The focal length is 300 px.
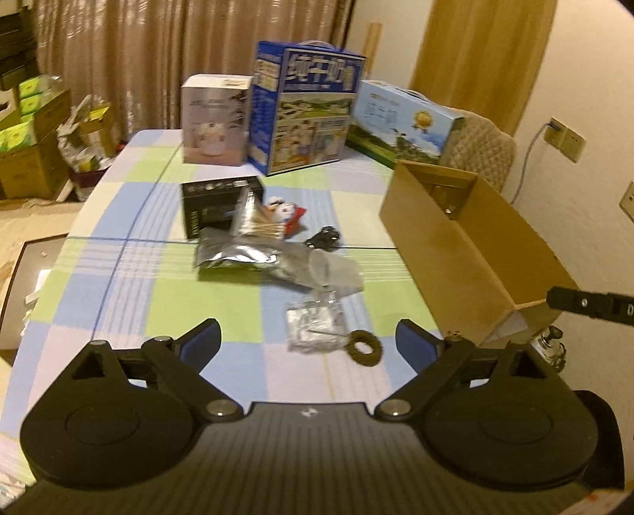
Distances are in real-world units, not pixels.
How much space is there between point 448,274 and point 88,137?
4.101 ft

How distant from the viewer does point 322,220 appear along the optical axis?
53.7cm

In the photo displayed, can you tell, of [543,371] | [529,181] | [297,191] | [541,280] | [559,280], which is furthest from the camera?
[529,181]

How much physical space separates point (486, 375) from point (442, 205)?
1.869ft

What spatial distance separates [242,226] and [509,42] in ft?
3.347

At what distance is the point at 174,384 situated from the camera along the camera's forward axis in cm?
6.7

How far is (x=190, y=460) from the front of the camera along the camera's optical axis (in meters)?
0.042

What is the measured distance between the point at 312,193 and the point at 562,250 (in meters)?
0.835

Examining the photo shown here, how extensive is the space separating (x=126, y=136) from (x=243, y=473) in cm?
188.2

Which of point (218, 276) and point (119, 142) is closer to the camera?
point (218, 276)

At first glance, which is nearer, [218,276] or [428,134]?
[218,276]

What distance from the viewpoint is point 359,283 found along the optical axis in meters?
0.421

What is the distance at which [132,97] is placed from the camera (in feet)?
4.196

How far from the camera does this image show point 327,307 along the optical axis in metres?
0.367

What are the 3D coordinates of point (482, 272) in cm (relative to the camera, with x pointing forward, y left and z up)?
(30.8, -20.6, -2.6)

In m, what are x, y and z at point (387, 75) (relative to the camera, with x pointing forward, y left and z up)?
(0.873, -0.273, 0.609)

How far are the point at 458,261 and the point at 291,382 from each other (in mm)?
256

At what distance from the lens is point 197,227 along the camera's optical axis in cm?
43.0

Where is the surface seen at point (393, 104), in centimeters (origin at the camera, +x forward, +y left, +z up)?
(66.4, -21.3, 37.0)

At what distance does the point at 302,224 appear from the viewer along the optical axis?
0.519 metres

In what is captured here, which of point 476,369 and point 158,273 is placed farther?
point 158,273

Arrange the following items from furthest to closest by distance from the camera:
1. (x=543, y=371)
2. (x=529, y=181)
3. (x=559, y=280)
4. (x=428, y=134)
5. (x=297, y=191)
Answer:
(x=529, y=181)
(x=428, y=134)
(x=297, y=191)
(x=559, y=280)
(x=543, y=371)

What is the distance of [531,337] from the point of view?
37.2 cm
